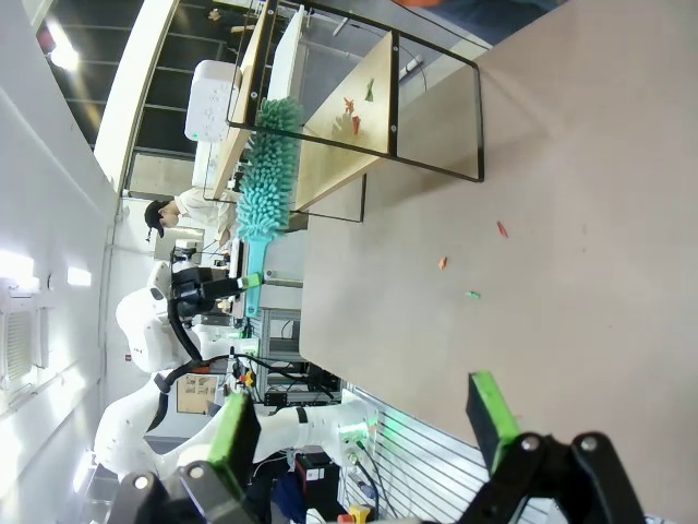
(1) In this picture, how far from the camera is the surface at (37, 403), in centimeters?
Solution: 239.7
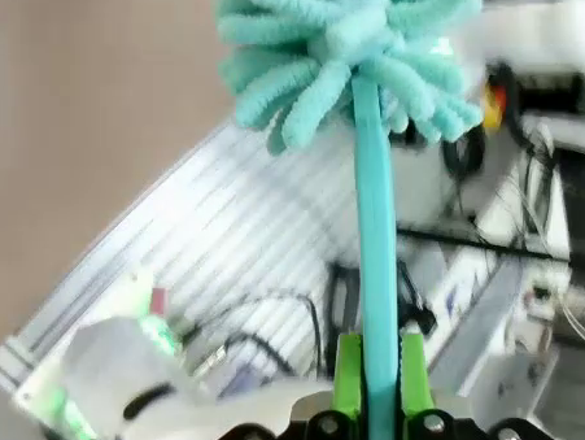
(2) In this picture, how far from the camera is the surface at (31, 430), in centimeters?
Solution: 50.8
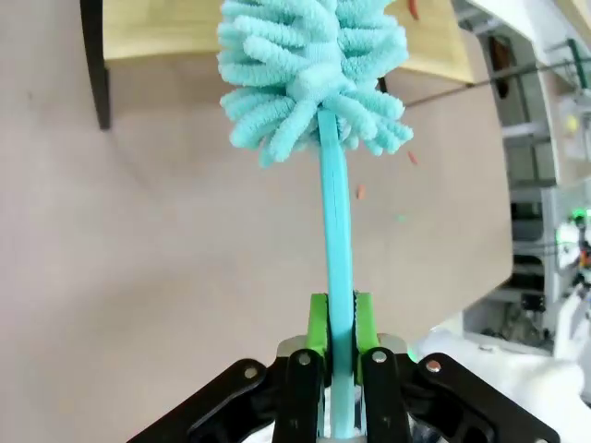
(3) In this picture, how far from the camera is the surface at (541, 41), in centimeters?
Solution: 111.2
